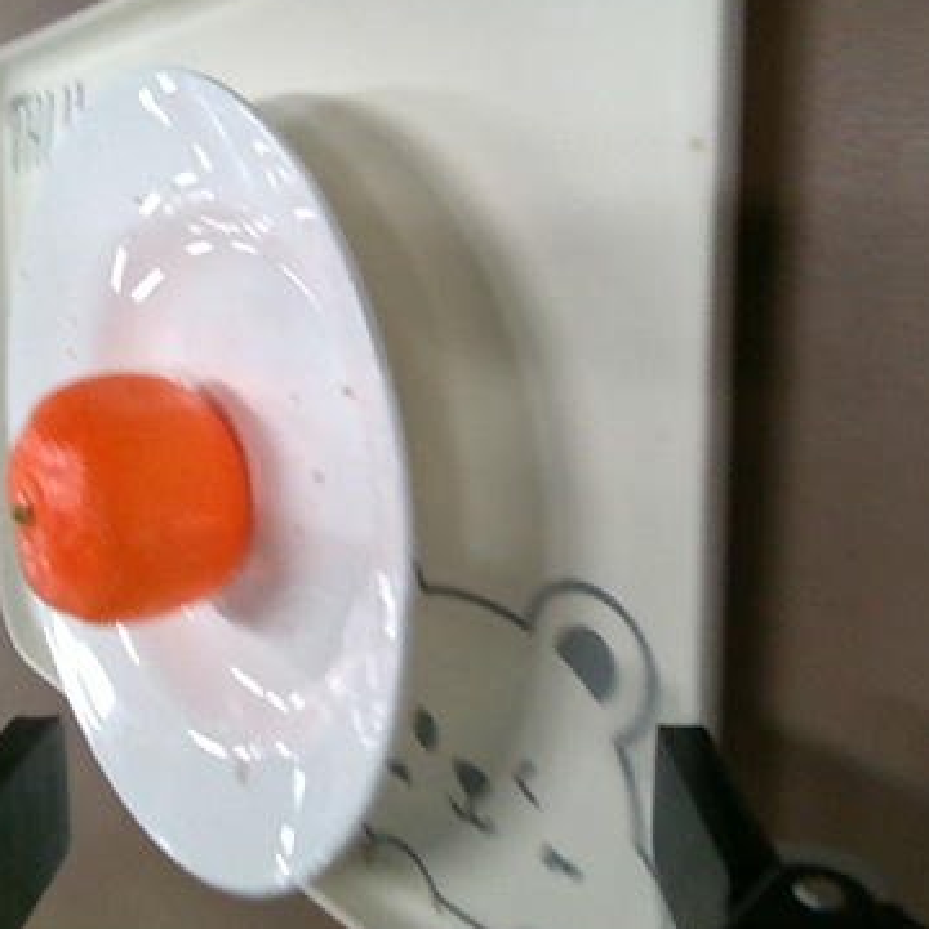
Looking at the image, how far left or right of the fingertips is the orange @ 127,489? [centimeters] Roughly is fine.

Left by 7 cm

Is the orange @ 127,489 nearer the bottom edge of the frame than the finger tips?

No

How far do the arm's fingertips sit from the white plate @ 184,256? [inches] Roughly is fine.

Around 7 in

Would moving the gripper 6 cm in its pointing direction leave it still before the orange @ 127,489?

Yes

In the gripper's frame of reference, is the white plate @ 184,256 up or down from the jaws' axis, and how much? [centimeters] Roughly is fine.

Up by 8 cm

